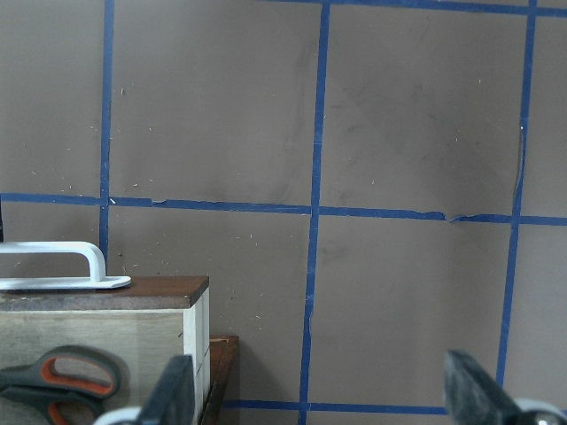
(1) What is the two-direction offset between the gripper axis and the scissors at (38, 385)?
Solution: left by 8.0 inches, then down by 3.6 inches
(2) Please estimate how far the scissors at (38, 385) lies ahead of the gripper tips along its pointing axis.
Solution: about 5.7 inches
